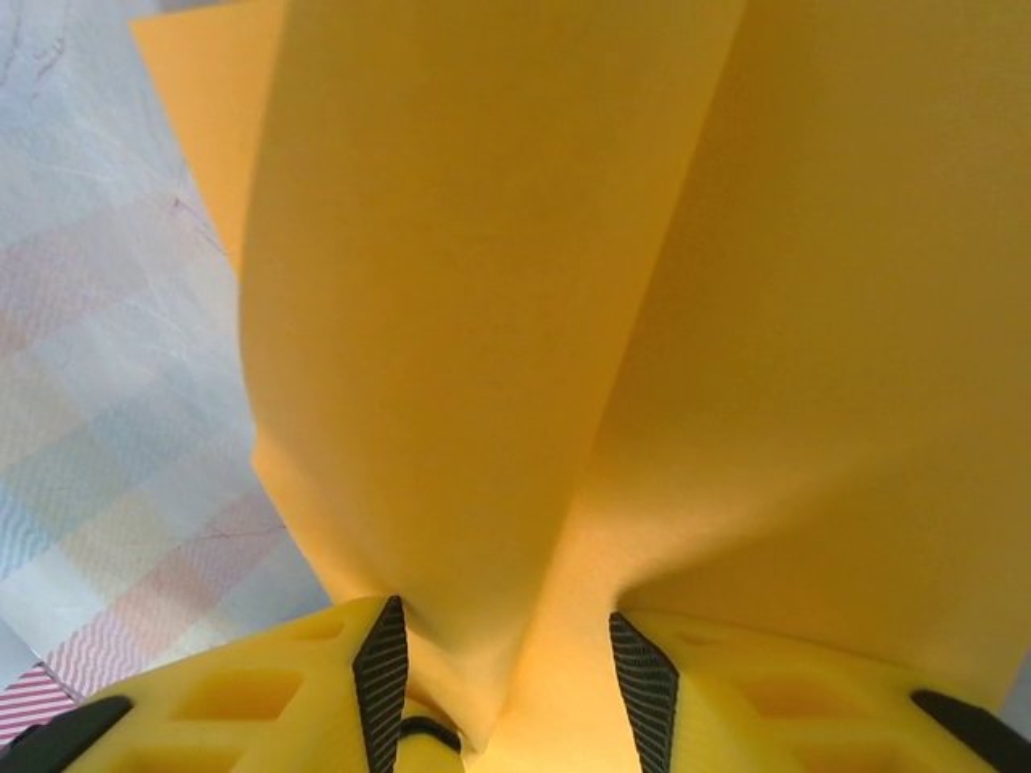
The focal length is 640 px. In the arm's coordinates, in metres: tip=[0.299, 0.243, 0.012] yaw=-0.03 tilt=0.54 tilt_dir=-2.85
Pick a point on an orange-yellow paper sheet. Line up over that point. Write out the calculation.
Orange-yellow paper sheet: pixel (775, 442)
Spot straight below the gripper: (525, 615)
Error right in the image ≈ 0.026 m
Error up in the image ≈ 0.042 m
Image right, in the arm's axes = (cos(yaw), sin(yaw)) = (cos(-0.03), sin(-0.03)) = (1.000, -0.030)
Image up, in the arm's axes = (-sin(yaw), cos(yaw)) = (0.030, 1.000)
Move = error right × image right + error up × image up = 0.026 × (1.000, -0.030) + 0.042 × (0.030, 1.000) = (0.027, 0.041) m
Goal = tip + move = (0.299, 0.243) + (0.027, 0.041) = (0.326, 0.284) m
Length of the move = √(0.027² + 0.041²) = 0.049 m
Already lined up (within 0.02 m)? 0.049 ≥ 0.02, so no
